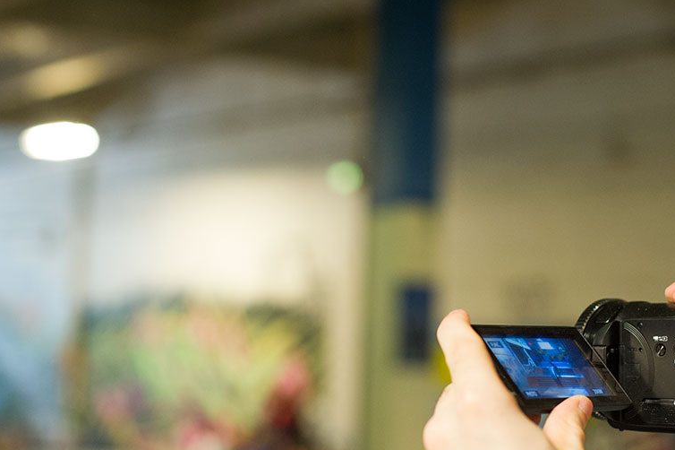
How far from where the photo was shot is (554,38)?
25.4ft

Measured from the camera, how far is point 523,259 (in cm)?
819

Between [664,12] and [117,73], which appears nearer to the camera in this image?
[664,12]

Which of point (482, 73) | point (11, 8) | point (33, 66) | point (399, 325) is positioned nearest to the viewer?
point (399, 325)

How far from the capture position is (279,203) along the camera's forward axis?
407 inches

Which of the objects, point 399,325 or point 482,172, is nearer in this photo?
point 399,325

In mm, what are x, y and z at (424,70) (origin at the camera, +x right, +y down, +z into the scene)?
(377, -667, 4639)

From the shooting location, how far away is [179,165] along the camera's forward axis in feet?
36.7

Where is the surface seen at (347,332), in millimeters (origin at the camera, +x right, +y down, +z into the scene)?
(95, 979, 9853)

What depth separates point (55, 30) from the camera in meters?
7.52

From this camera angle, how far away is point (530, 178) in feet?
27.0

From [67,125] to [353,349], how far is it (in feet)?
13.0

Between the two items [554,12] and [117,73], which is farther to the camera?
[117,73]

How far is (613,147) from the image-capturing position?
7.65 m

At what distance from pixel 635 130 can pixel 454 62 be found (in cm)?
163

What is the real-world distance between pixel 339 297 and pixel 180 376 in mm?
2055

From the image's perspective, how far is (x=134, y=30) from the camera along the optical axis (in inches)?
316

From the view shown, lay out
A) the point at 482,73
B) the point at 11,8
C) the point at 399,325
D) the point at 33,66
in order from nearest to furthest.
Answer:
the point at 399,325 → the point at 11,8 → the point at 482,73 → the point at 33,66

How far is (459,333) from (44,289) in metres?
10.3

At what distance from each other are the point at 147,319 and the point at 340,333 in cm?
243

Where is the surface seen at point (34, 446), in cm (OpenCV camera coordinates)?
(-282, 206, 1014)

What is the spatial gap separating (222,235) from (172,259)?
0.73 meters

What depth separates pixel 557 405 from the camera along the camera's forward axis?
808 mm
